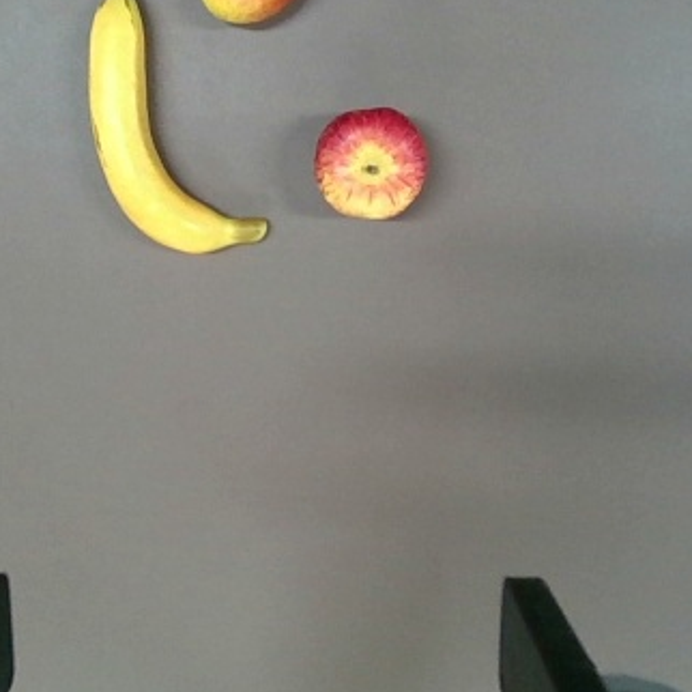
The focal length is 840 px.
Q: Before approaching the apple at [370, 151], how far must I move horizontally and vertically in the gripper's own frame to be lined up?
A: right: 5.0 centimeters / up: 12.8 centimeters
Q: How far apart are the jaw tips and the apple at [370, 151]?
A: 40.5 centimeters
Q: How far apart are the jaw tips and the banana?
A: 43.4 centimeters
